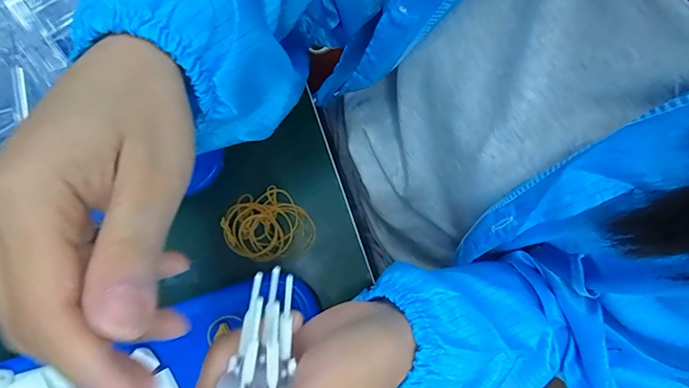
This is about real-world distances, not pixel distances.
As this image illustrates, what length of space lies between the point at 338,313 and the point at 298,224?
0.405 ft

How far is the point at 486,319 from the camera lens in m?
0.238

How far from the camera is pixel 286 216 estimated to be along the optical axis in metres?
0.356

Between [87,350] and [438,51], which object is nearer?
[87,350]

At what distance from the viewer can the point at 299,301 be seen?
32.0cm

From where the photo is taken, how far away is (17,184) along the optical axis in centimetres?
12.7

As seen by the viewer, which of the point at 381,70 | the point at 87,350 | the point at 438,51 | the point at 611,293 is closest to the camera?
the point at 87,350

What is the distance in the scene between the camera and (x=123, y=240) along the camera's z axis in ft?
0.443

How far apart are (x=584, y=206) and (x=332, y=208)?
20.4 cm

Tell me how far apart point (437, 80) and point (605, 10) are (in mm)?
117

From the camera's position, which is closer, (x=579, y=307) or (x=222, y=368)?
(x=222, y=368)

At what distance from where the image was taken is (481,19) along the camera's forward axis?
0.842 ft

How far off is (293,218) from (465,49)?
0.180 m

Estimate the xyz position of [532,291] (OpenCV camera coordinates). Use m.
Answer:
(0.133, 0.069, 0.312)

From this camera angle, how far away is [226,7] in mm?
191

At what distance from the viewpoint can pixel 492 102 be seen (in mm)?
264

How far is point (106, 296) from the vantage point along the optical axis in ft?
0.410

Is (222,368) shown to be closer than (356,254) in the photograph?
Yes

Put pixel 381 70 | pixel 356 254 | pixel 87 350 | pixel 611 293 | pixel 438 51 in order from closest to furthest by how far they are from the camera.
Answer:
pixel 87 350 → pixel 611 293 → pixel 438 51 → pixel 381 70 → pixel 356 254

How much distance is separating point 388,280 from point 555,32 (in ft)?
0.515

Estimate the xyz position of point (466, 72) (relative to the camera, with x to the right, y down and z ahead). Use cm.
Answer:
(7.6, -7.6, 27.6)

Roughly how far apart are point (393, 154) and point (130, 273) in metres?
0.307

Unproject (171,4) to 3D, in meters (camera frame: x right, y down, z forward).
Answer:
(-0.072, -0.079, 0.184)
